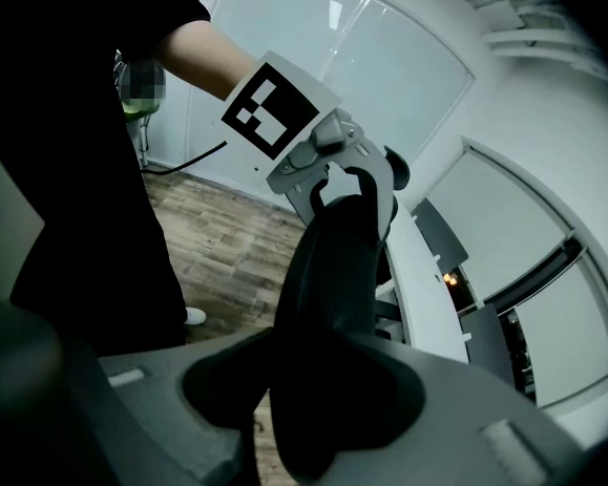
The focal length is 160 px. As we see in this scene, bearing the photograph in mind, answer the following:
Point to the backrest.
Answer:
(330, 278)

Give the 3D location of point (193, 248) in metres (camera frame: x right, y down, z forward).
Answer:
(-0.915, 0.037, 1.160)

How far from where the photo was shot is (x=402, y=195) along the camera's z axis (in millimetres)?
1694

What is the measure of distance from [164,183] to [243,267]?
1.381 meters

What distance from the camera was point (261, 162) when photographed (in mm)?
109

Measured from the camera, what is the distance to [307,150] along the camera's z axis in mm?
120

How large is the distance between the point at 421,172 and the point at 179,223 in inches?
99.68

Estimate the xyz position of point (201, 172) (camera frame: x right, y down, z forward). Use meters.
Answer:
(-1.234, -0.860, 1.635)

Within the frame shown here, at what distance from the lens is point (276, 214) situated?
6.045ft

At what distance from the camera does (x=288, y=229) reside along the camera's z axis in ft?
5.837

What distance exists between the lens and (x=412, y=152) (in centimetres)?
136.1

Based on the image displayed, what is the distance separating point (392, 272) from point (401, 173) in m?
0.548

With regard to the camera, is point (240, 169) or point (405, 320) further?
point (240, 169)

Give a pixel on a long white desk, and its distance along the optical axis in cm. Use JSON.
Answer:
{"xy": [430, 289], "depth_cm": 82.2}

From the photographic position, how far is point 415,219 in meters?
1.467

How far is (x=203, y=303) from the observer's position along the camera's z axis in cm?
95.7

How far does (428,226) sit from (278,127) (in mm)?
1695

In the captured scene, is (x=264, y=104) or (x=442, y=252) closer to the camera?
(x=264, y=104)

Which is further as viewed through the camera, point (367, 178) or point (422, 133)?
point (422, 133)
